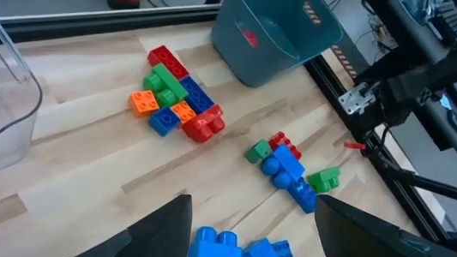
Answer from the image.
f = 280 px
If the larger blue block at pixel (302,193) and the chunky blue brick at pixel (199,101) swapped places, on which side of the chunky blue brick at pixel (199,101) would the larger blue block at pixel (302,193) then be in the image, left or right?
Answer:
left
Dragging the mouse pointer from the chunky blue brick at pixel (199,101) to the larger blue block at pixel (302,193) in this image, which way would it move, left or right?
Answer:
right
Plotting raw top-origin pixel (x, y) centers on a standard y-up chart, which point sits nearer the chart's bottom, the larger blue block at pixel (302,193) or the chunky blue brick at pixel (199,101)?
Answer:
the chunky blue brick
